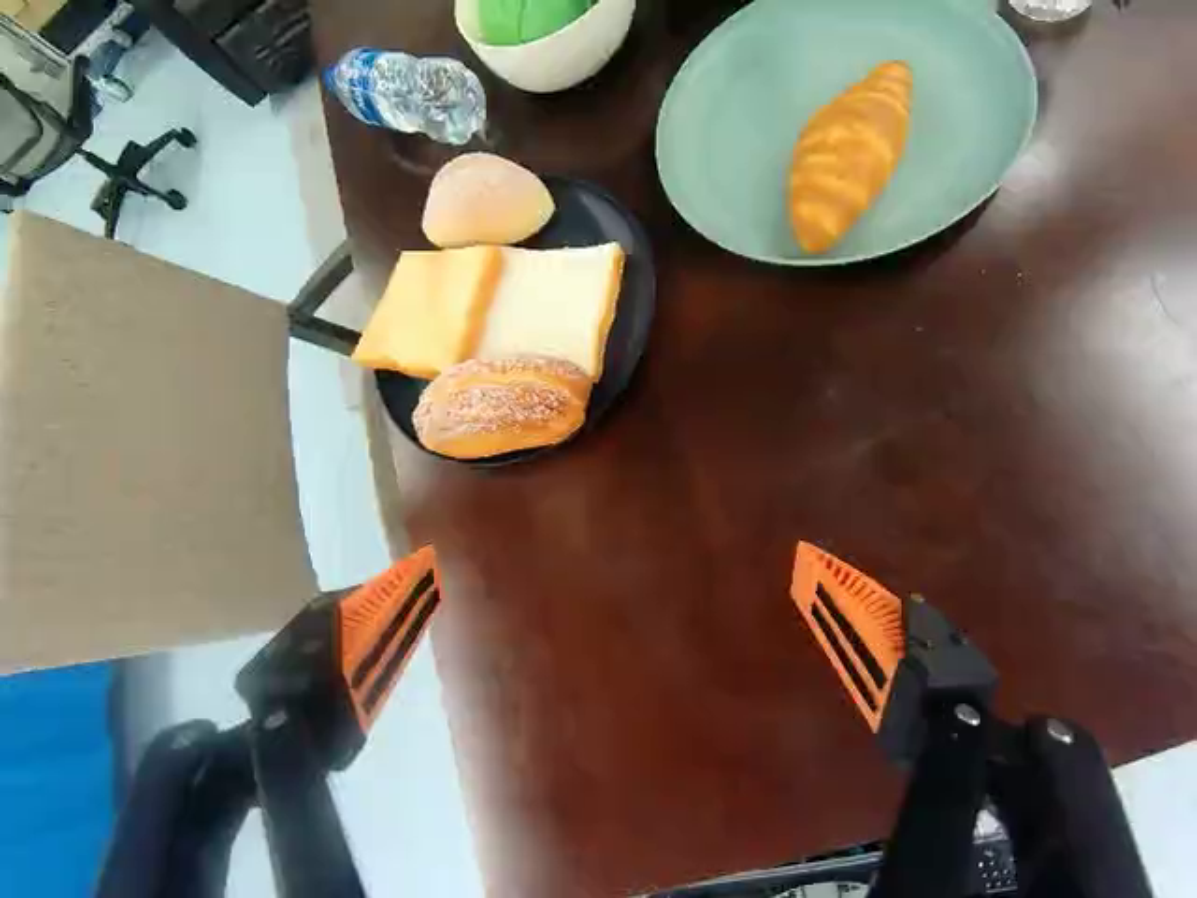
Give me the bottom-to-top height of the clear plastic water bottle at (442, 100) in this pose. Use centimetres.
5.8 centimeters
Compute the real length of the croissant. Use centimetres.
13.4 centimeters
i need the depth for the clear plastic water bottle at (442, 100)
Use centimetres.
39.9 centimeters
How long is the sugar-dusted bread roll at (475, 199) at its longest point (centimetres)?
9.8 centimeters
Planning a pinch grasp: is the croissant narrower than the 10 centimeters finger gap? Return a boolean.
true
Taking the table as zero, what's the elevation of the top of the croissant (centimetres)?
4.6 centimeters
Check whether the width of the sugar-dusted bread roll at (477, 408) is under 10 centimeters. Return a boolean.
true
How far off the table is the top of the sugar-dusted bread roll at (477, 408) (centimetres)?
6.9 centimeters
